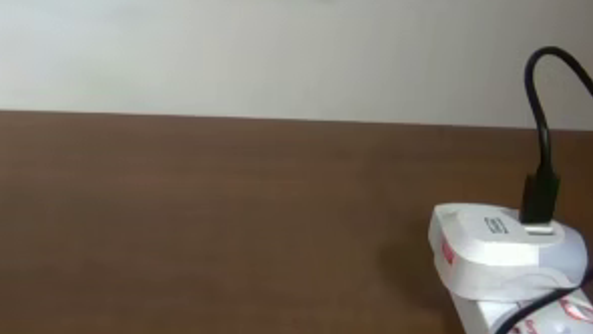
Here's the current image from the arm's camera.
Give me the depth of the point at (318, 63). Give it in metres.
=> About 0.604 metres.
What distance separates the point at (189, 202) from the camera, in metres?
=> 0.478 metres or so.
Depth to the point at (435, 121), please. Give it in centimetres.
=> The point at (435, 121) sits about 63.8 centimetres away.
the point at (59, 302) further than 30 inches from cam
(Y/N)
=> N
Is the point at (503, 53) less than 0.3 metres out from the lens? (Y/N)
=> N
